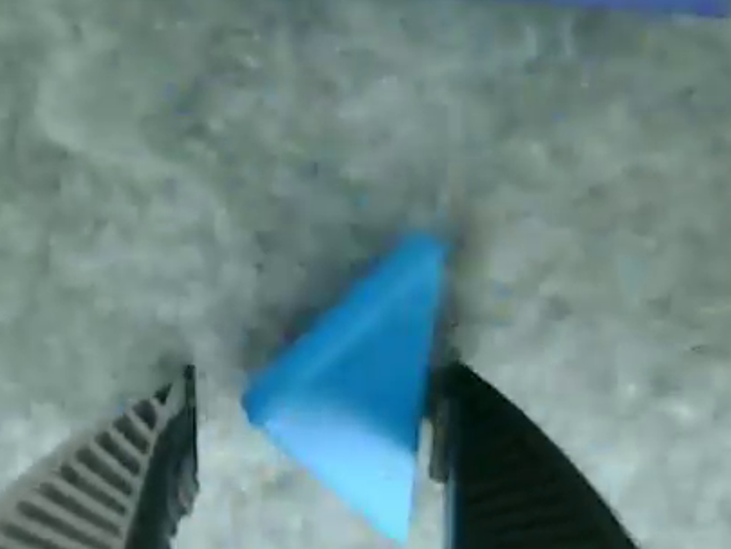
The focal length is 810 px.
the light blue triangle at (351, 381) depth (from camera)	108 mm
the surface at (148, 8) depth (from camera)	90 mm
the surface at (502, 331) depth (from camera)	118 mm
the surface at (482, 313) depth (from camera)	116 mm
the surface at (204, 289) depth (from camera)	107 mm
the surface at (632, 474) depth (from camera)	134 mm
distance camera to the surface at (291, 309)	111 mm
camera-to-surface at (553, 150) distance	107 mm
